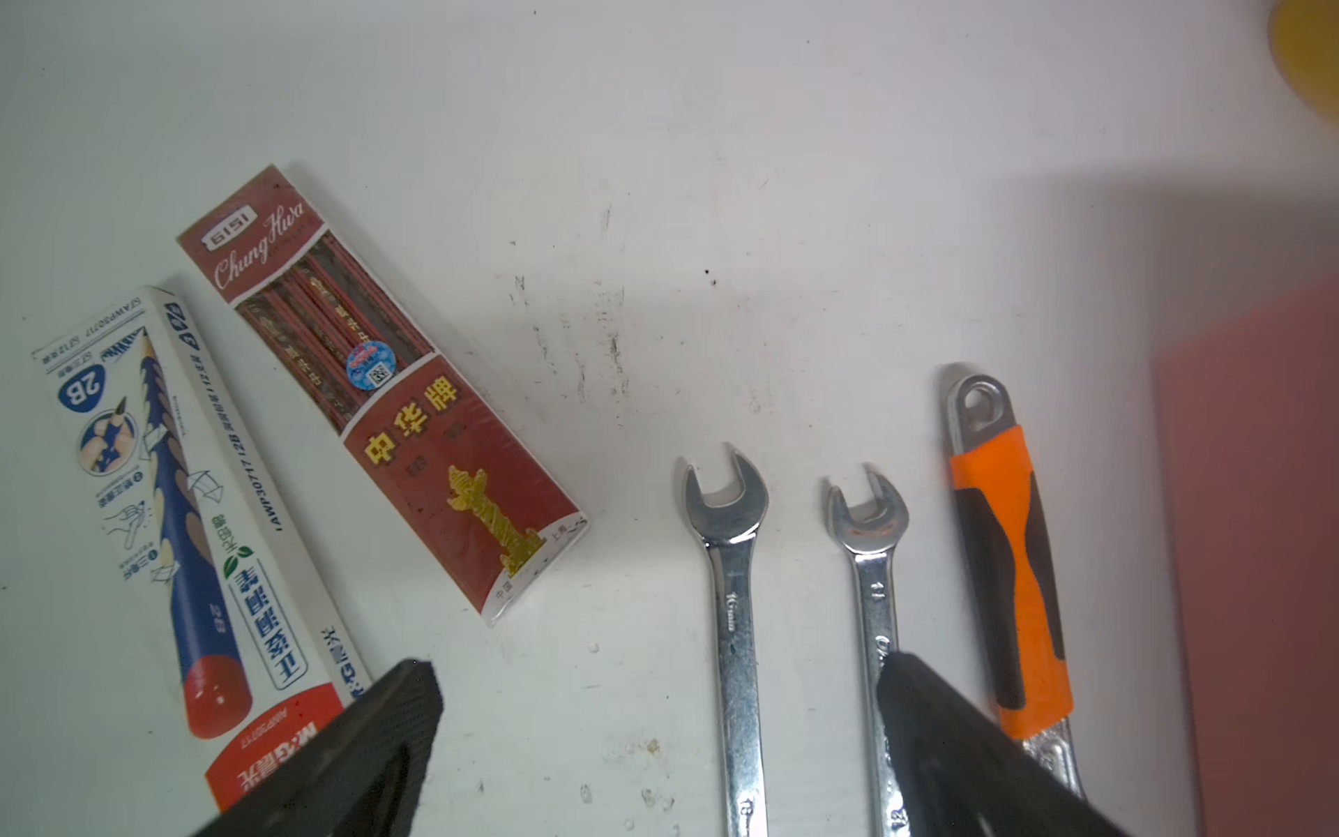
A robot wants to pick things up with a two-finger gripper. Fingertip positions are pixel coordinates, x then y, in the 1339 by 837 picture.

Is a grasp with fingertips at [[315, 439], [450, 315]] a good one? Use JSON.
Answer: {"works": true}

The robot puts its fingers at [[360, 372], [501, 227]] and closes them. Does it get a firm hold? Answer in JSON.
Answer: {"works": false, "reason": "finger_hits_object"}

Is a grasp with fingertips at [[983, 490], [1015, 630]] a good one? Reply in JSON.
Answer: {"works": false, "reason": "too_narrow"}

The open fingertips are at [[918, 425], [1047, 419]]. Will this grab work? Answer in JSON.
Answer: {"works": false, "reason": "off_balance"}

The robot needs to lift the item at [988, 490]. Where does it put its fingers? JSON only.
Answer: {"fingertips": [[936, 561], [1060, 554]]}

